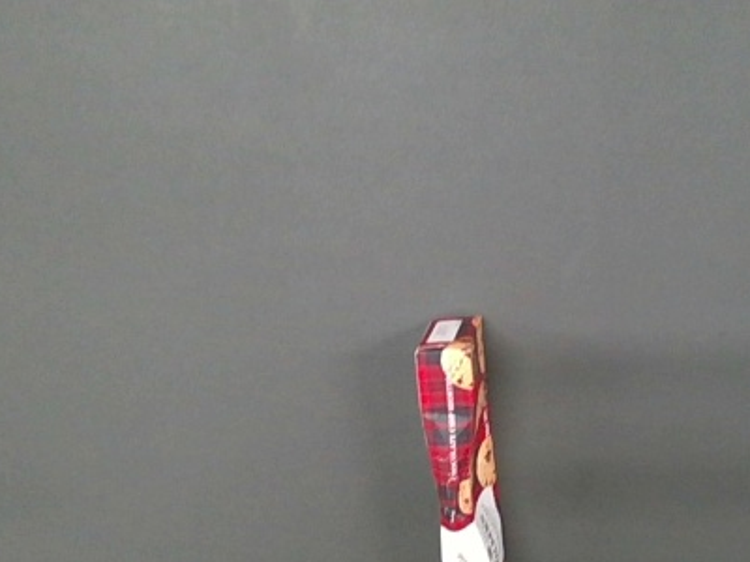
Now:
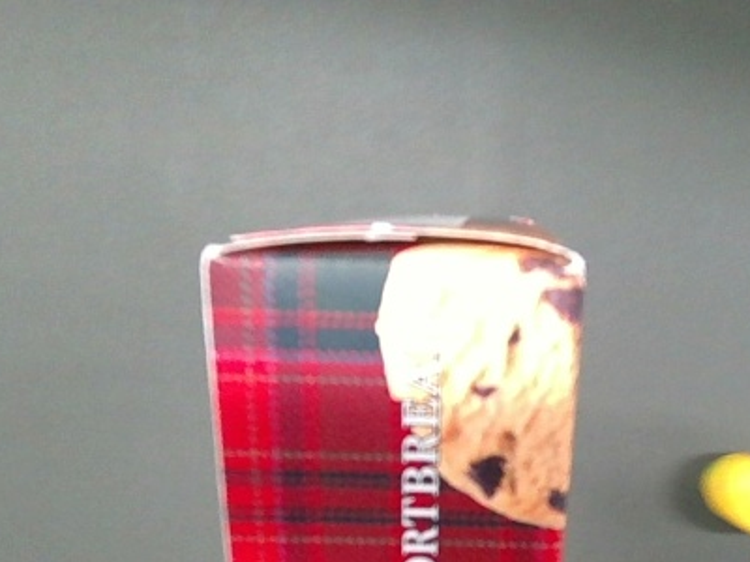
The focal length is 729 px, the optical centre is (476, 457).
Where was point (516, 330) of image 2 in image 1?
moved
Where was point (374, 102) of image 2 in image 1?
out of view
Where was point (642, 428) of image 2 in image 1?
out of view
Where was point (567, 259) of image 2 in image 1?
moved
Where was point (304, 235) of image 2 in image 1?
moved
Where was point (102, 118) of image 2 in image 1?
out of view
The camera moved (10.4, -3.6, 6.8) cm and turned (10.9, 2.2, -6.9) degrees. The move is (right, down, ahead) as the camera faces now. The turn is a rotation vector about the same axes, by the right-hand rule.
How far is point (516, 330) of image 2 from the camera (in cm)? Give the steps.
Match in image 1: it moved, so can't triangulate
Depth by eye: about 7.1 cm
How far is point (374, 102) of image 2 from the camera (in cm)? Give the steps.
Match in image 1: out of view, so can't triangulate
Depth by eye: about 48.5 cm
